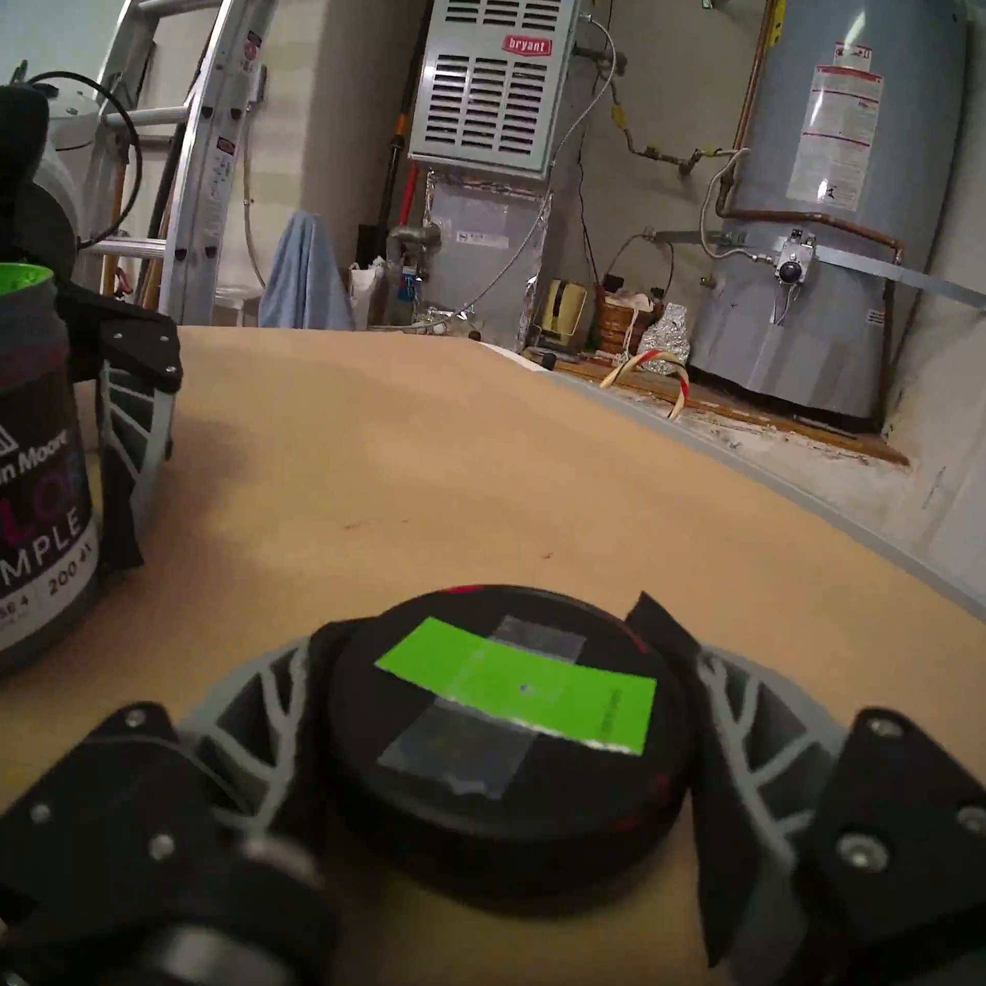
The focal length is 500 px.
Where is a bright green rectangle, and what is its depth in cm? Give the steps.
Location: (570, 700)
Edges: (392, 648), (649, 719)
Apparent size = √((649 − 392)² + (719 − 648)²) = 267 px
Physical size ≈ 5.0 cm
Depth = focal length × physical size / apparent size = 500 × 5.0 / 267 = 9.4 cm
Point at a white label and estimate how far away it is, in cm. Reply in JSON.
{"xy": [839, 122], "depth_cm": 107.8}
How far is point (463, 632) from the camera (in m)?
0.104
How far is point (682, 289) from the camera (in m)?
1.624
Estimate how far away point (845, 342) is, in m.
1.255
